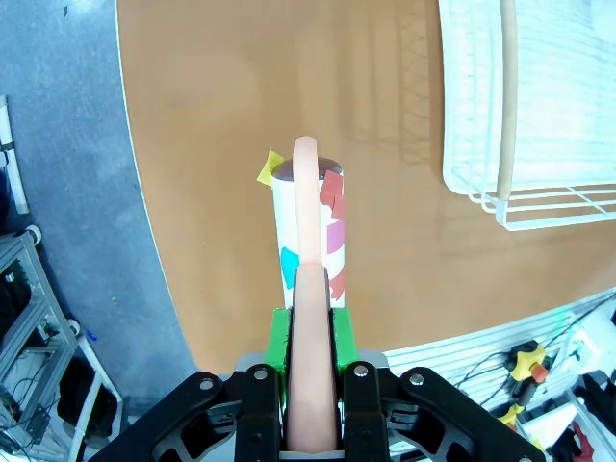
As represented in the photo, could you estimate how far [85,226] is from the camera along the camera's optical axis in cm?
122.0

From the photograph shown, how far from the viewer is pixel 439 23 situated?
0.34 meters

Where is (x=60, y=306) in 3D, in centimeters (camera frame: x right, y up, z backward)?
(-117.4, -33.1, -135.6)

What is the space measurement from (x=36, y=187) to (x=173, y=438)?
1.51 metres

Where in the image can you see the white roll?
(332, 221)

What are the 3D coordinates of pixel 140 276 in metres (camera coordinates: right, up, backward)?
(-0.693, -0.165, -1.341)

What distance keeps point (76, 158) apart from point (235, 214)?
108.6 centimetres

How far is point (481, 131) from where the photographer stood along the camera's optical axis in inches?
15.40

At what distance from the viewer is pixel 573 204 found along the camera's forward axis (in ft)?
1.47

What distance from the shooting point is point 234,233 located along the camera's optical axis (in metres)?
0.42

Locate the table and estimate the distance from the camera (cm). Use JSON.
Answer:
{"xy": [222, 115], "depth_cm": 36.0}

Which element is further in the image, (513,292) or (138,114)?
(513,292)

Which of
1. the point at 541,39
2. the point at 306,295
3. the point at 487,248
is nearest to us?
the point at 306,295

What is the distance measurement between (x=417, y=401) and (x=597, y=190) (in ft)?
2.01

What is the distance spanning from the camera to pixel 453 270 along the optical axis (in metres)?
0.48

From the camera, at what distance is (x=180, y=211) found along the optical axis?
1.306ft

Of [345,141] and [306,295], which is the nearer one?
[306,295]

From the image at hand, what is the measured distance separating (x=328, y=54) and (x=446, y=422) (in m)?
0.36

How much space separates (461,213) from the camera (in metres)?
0.44
